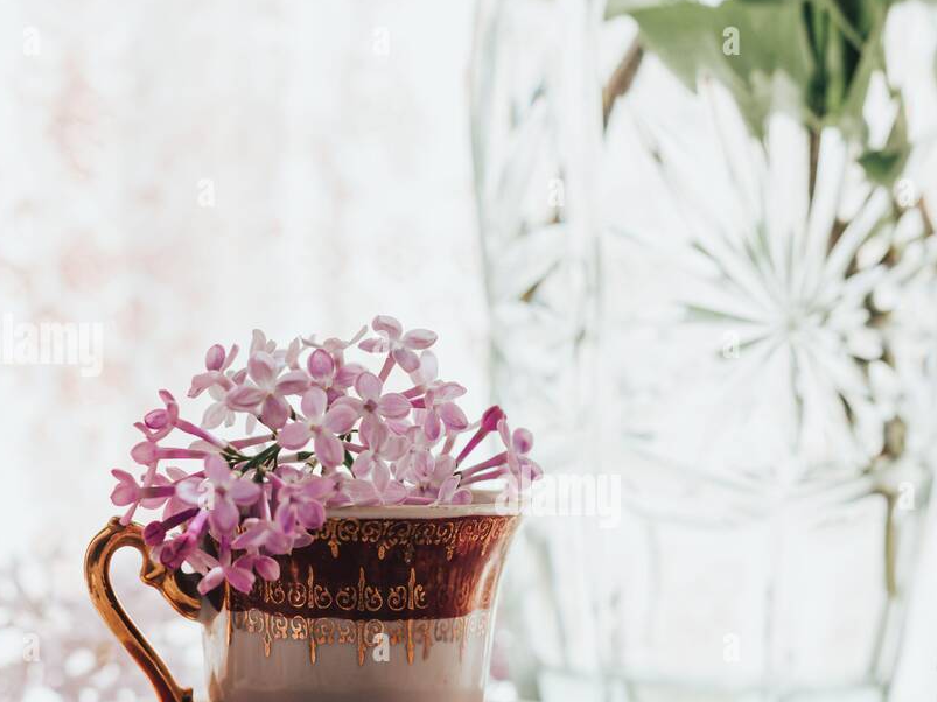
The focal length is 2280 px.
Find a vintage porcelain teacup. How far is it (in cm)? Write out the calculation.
Pixel: (336, 643)
Edges: (146, 669), (491, 618)
Span in pixels = √((491 − 146)² + (669 − 618)²) = 349 px
True span ≈ 6.6 cm
Depth = focal length × true span / span in pixels = 2280 × 6.6 / 349 = 43.1 cm
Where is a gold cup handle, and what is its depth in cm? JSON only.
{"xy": [133, 636], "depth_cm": 43.6}
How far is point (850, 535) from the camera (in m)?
0.57
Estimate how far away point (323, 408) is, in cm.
40.7
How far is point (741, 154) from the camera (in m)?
0.55
